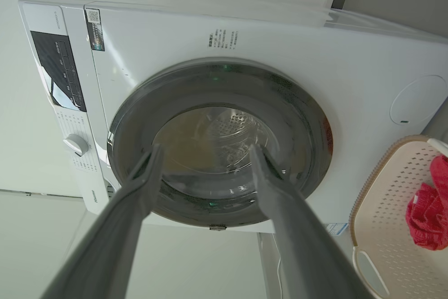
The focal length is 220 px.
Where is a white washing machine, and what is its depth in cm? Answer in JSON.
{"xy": [206, 74], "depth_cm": 36.1}
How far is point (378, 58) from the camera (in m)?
0.384
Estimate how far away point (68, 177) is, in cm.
150.7
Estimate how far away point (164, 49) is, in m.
0.385
